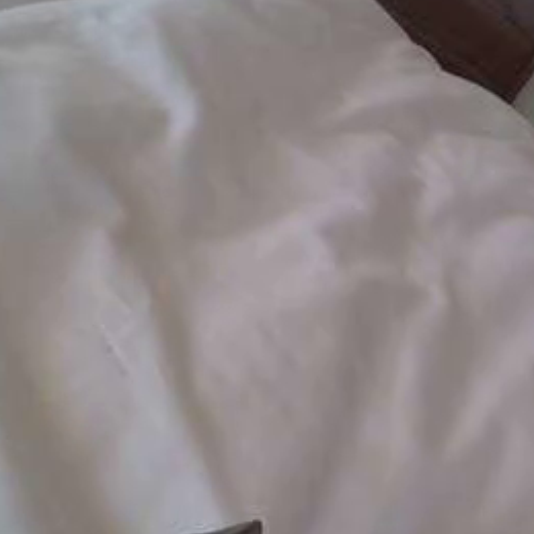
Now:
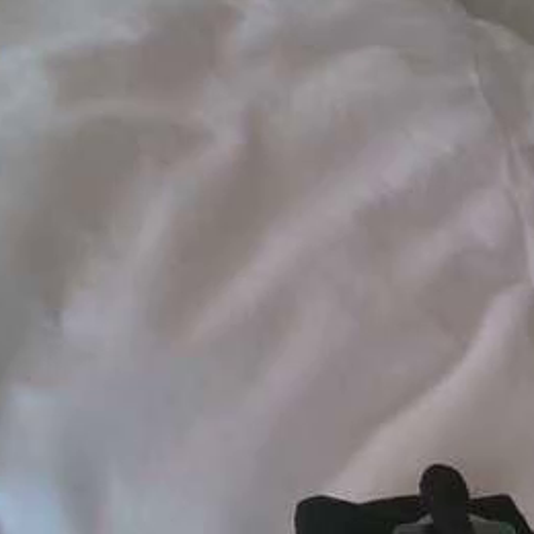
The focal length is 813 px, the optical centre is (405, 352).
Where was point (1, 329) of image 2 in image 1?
[332, 438]
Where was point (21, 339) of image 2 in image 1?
[343, 447]
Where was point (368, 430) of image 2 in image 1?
out of view
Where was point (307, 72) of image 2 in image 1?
[477, 238]
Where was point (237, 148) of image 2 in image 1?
[443, 305]
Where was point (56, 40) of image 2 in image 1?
[319, 209]
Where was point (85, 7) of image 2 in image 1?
[328, 180]
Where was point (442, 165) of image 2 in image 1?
out of view
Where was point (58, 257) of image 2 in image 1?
[355, 387]
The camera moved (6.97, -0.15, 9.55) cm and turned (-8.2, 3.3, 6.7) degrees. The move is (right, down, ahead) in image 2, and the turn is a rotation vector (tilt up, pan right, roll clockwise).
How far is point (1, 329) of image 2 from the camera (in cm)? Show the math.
Match in image 1: (332, 438)
Lens distortion: small
With the camera's turn undone = (332, 438) rotated by (8.2, -3.3, -6.7) degrees = (289, 332)
Parallax in x = 289 - 1 = 288 px
Pixels from centre = 289 - 405 = -116 px
Depth = (focal length × move right - pixels from centre × move ahead) / parallax = (813 × 6.97 - (-116) × 9.55) / 288 = (5666.61 - (-1107.8)) / 288 = 6774.41 / 288 = 23.5 cm
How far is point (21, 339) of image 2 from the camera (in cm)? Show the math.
Match in image 1: (343, 447)
Lens distortion: small
With the camera's turn undone = (343, 447) rotated by (8.2, -3.3, -6.7) degrees = (301, 340)
Parallax in x = 301 - 21 = 280 px
Pixels from centre = 301 - 405 = -104 px
Depth = (focal length × move right - pixels from centre × move ahead) / parallax = (813 × 6.97 - (-104) × 9.55) / 280 = (5666.61 - (-993.2)) / 280 = 6659.81 / 280 = 23.8 cm
